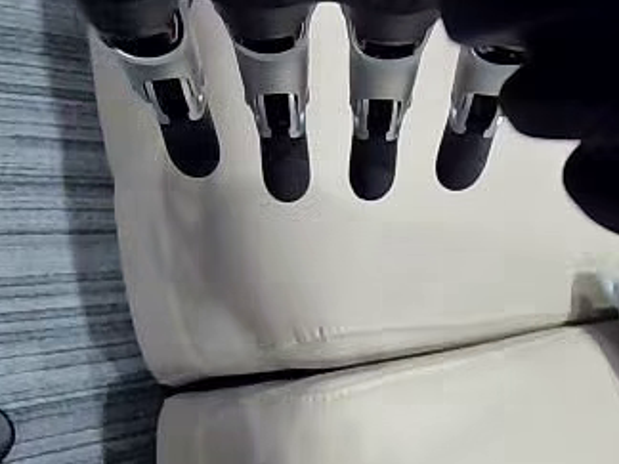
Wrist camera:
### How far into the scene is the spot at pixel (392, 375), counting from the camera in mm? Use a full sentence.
The spot at pixel (392, 375) has a depth from the camera of 354 millimetres.

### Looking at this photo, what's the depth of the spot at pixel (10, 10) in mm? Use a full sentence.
The camera depth at the spot at pixel (10, 10) is 667 millimetres.

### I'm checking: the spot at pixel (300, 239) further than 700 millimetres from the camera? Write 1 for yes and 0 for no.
0

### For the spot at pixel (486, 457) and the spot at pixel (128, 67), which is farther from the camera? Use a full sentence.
Between the spot at pixel (486, 457) and the spot at pixel (128, 67), the object deeper in the scene is the spot at pixel (486, 457).

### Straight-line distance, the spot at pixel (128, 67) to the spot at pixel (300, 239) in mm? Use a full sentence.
Taking depth into account, the spot at pixel (128, 67) and the spot at pixel (300, 239) are 222 millimetres apart.

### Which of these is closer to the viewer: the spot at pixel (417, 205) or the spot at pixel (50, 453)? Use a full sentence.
Looking at the spot at pixel (417, 205) and the spot at pixel (50, 453), what sits nearer the lens is the spot at pixel (417, 205).

